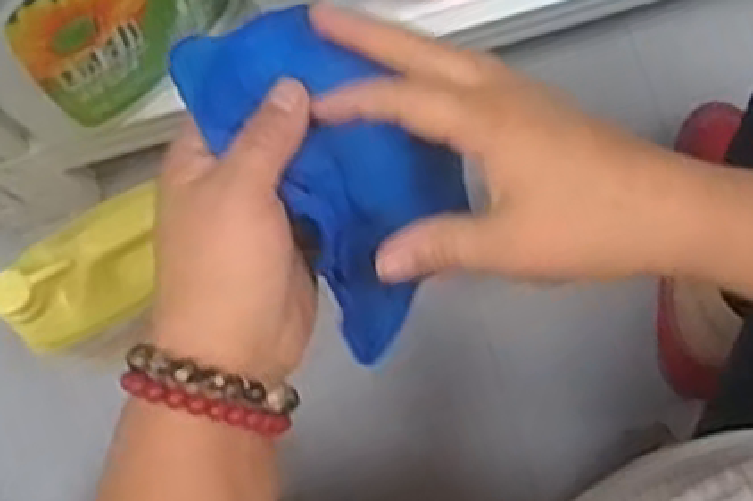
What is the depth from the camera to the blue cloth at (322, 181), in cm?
44.9
